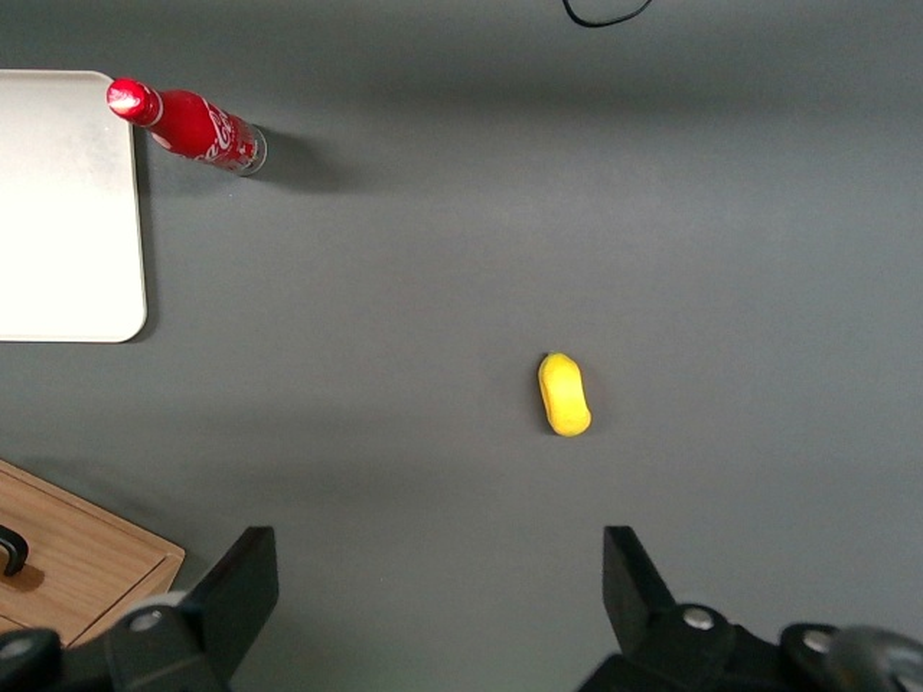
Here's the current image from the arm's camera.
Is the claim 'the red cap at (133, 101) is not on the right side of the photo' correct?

yes

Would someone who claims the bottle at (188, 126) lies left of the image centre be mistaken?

no

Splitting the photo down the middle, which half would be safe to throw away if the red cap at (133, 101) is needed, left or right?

right

